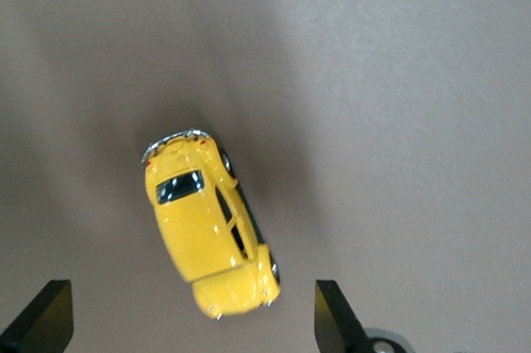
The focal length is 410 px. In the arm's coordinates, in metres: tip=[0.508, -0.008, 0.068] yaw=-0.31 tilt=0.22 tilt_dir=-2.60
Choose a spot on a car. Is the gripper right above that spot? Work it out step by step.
Car: at (204, 225)
Where the gripper would land: (212, 235)
Error right in the image ≈ -0.003 m
Error up in the image ≈ 0.004 m
Image right, in the arm's axes = (cos(yaw), sin(yaw)) = (cos(-0.31), sin(-0.31)) = (0.952, -0.305)
Image up, in the arm's axes = (-sin(yaw), cos(yaw)) = (0.305, 0.952)
Move = error right × image right + error up × image up = -0.003 × (0.952, -0.305) + 0.004 × (0.305, 0.952) = (-0.002, 0.005) m
New position = tip + move = (0.508, -0.008) + (-0.002, 0.005) = (0.506, -0.003) m
Distance to move = √((-0.002)² + 0.005²) = 0.005 m
Lined up (within 0.02 m)? 0.005 < 0.02, so yes
